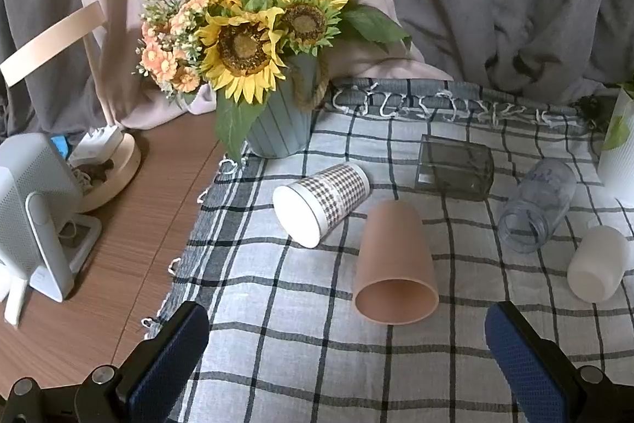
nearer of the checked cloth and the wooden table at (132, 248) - The checked cloth.
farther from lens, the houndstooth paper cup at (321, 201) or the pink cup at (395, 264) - The houndstooth paper cup.
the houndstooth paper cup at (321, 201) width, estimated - 0.060 m.
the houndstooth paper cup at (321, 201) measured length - 0.108 m.
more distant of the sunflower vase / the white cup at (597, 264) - The sunflower vase.
